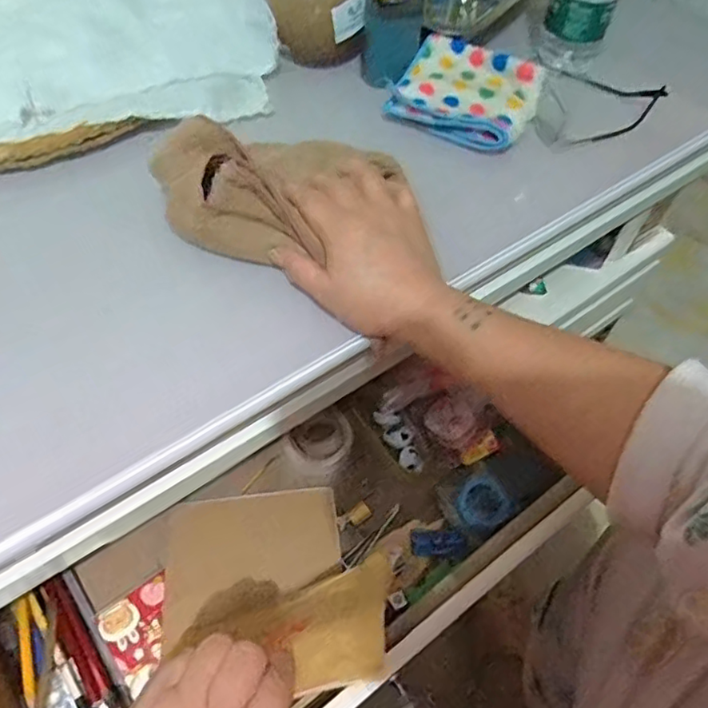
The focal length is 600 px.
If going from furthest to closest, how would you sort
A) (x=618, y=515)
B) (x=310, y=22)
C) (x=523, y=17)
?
(x=523, y=17) → (x=310, y=22) → (x=618, y=515)

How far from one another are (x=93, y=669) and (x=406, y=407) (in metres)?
0.34

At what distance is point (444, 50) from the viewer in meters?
0.59

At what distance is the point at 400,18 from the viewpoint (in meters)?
0.56

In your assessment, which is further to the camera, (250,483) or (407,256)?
(250,483)

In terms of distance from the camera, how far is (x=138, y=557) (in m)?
0.51

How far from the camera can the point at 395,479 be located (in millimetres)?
565

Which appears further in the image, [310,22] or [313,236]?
[310,22]

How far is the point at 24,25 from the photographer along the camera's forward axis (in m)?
0.55

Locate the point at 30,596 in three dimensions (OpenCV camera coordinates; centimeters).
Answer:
(-25.4, 19.1, 47.6)

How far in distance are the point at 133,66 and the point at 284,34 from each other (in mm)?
143

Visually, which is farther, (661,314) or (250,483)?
(661,314)

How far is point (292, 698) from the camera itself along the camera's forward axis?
317 millimetres

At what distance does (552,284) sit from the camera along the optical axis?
859 mm

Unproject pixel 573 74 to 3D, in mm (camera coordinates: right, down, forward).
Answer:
(233, -297, 643)

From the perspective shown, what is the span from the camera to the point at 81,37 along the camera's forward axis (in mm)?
550

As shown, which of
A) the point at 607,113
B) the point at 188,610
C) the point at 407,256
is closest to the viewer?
the point at 407,256

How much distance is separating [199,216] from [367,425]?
0.860ft

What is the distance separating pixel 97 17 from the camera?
0.58 metres

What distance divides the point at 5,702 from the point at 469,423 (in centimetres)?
43.1

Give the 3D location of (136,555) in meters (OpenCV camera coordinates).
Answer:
(-0.183, 0.170, 0.509)

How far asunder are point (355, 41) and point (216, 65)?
0.14m

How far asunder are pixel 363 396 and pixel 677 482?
336mm
